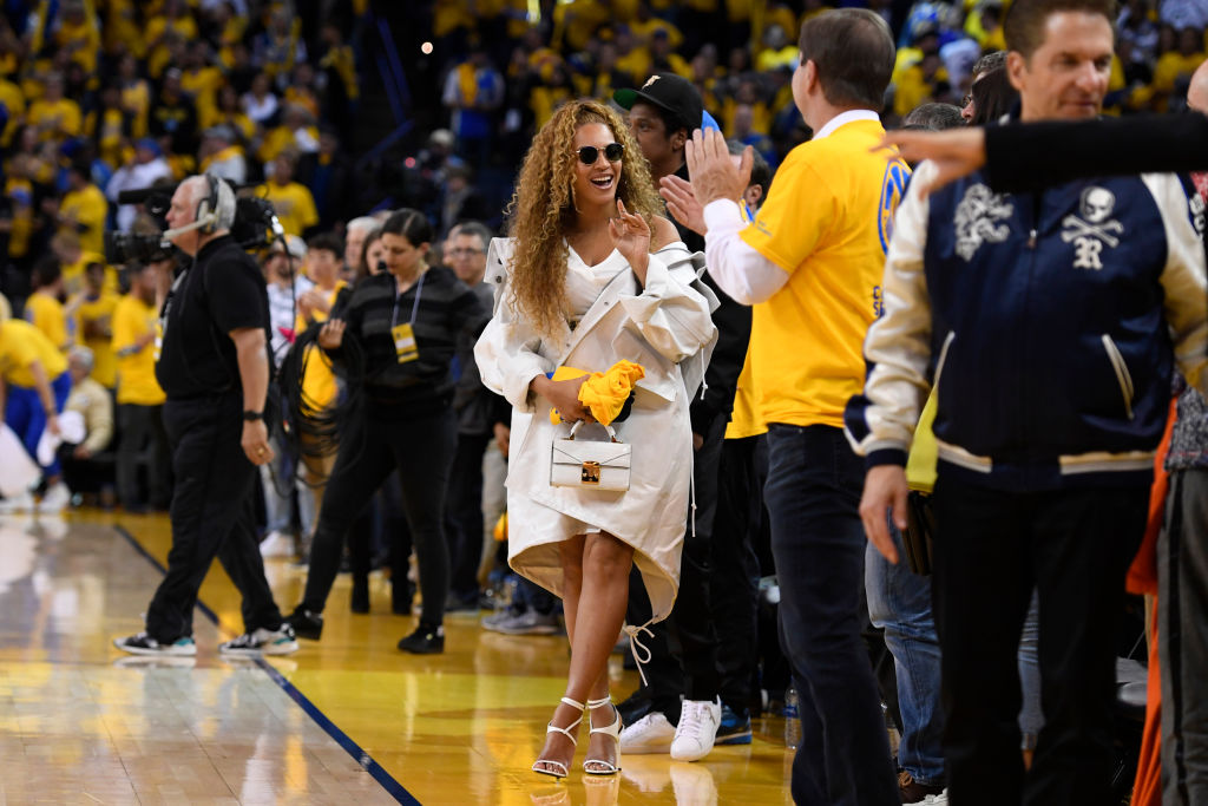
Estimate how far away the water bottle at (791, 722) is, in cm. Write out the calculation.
Edges: (791, 687), (792, 750)
True size ≈ 22.5 cm
Size in pixels = √((792 − 791)² + (750 − 687)²) = 63 px
Focal length ≈ 3030 px
Distance = focal length × true size / size in pixels = 3030 × 22.5 / 63 = 1082.1 cm
